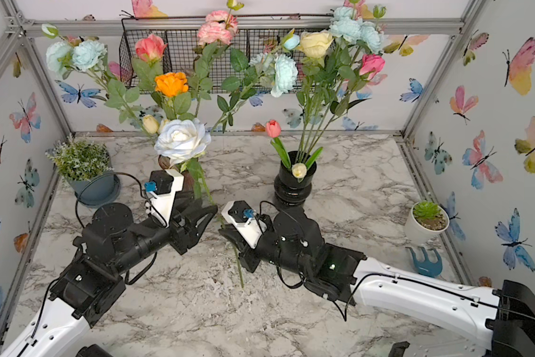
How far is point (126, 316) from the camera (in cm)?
85.1
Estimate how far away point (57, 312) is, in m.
0.49
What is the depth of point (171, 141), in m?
0.56
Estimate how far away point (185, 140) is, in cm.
54.8
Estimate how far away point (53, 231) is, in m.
1.00
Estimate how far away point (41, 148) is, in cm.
110.4
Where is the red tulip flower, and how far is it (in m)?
(273, 129), 0.823 m
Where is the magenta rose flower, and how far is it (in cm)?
(372, 64), 78.2 cm
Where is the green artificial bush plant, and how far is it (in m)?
(79, 160), 0.933 m
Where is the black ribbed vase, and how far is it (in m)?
(285, 181), 0.939 m
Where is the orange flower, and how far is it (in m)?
(170, 84), 0.814 m
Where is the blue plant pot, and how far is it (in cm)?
(94, 195), 101.7 cm
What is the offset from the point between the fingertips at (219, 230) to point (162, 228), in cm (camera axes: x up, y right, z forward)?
3.0, -9.4, -15.3
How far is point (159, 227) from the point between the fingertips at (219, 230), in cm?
18.6
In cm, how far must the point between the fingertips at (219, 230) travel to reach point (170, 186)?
21.7
